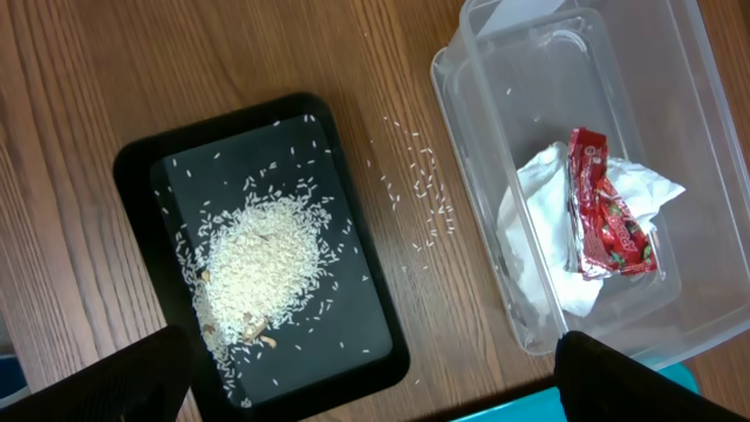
Query: How far should you strafe to line up with the black tray @ 142,164, in inches? Format: JSON Positive means left.
Result: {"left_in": 8.2}
Query: How far is the black tray @ 142,164 from where the picture was taken, in inches? Format: JSON
Result: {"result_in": 13.2}
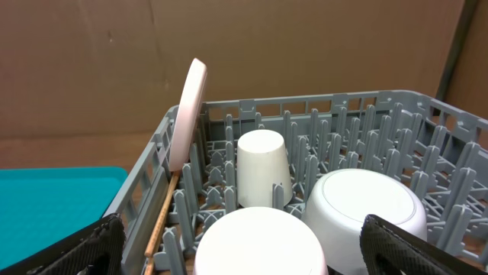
Query: How far should you strafe to line up with the rack @ 366,121, in inches? Format: JSON Count left as positive.
Result: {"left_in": -9.1}
Query: How far is the rack @ 366,121 from where the picture was taken, in inches? Format: JSON
Result: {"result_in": 18.2}
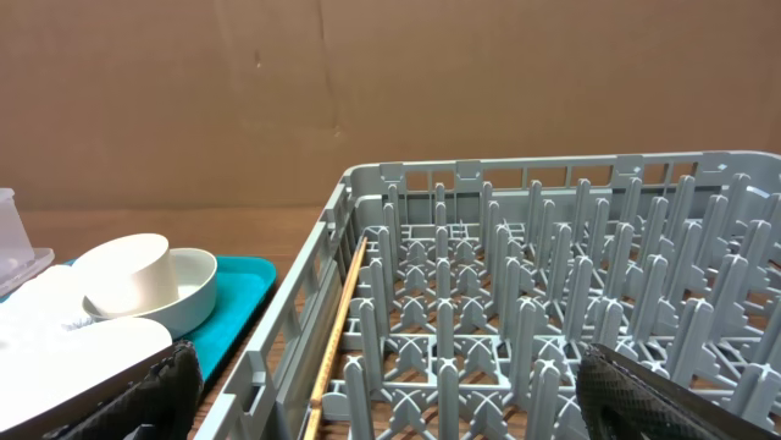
Query: How far should you strafe to line up with the thin wooden stick @ 339,324, in inches? Format: JSON Positive means left.
Result: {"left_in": 1.6}
Query: How far is the thin wooden stick @ 339,324 from where the picture was taken, in inches? Format: JSON
Result: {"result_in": 13.3}
